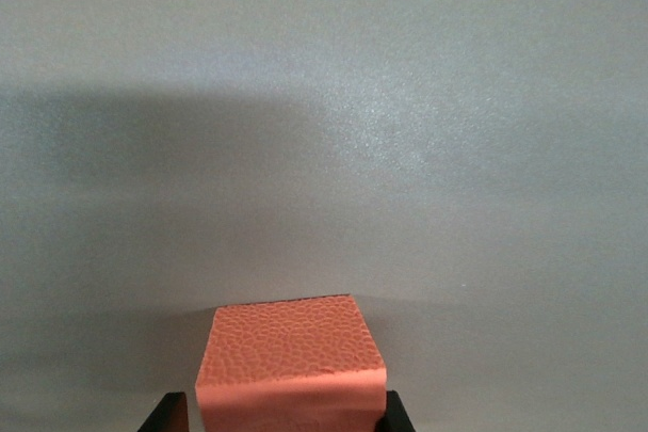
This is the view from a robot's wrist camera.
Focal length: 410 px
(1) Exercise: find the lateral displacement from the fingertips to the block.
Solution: Right: 5 millimetres
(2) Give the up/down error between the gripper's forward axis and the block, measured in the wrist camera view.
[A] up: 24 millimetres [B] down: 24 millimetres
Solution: [A]
